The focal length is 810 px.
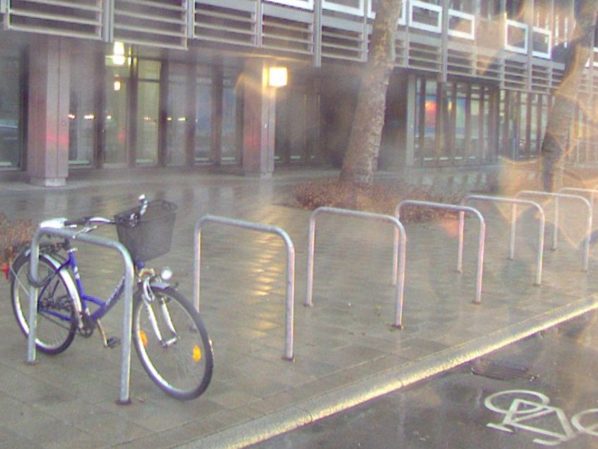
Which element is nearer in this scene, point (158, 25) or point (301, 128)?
point (158, 25)

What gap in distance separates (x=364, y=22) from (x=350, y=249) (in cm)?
1395

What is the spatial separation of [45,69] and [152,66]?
731cm

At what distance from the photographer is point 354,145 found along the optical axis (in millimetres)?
16075

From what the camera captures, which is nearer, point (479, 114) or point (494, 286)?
point (494, 286)

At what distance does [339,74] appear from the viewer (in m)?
29.4

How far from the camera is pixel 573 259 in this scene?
37.6 ft

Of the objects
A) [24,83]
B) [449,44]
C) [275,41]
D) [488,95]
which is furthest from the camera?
[488,95]

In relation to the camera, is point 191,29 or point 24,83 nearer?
point 191,29

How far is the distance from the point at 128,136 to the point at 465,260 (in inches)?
546

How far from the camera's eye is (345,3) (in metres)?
22.3

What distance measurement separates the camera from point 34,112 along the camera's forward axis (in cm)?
1626

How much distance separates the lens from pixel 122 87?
939 inches

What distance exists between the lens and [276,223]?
1263cm

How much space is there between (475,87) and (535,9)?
3966 mm

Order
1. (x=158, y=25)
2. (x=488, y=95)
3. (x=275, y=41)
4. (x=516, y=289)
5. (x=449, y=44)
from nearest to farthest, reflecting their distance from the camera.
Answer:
(x=516, y=289) < (x=158, y=25) < (x=275, y=41) < (x=449, y=44) < (x=488, y=95)

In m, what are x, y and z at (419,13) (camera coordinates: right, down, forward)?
(3.92, -6.77, 28.13)

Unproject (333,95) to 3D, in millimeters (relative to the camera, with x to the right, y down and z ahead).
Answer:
(1183, -4439, 29657)

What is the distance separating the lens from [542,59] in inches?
1358

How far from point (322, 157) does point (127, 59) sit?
9.15 meters

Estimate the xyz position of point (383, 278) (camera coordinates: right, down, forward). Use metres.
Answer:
(0.81, 0.51, 8.73)

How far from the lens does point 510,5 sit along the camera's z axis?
35261 millimetres

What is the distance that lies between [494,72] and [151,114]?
44.8ft
